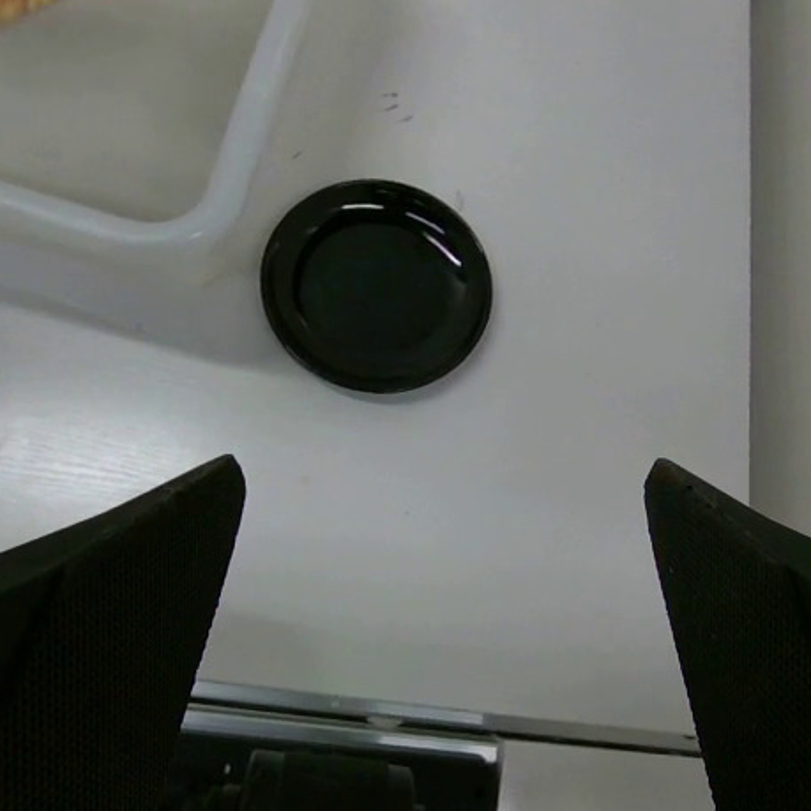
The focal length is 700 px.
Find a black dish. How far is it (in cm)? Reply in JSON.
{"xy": [377, 285], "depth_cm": 45.2}
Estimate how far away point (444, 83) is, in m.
0.52
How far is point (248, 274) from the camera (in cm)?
44.9
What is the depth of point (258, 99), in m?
0.34
